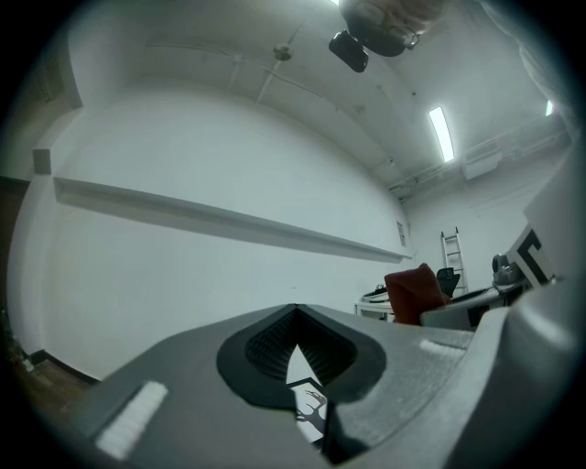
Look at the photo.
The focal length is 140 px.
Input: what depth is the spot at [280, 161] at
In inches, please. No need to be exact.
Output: Roughly 46 in.
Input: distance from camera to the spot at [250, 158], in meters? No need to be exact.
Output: Roughly 1.00 m.
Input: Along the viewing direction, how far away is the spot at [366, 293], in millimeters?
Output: Roughly 1556 mm.
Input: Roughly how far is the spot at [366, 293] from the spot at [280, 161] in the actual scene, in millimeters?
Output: Roughly 1804 mm.
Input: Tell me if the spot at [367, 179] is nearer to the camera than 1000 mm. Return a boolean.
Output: False
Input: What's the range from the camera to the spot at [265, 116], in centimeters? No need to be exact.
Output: Roughly 125 cm.
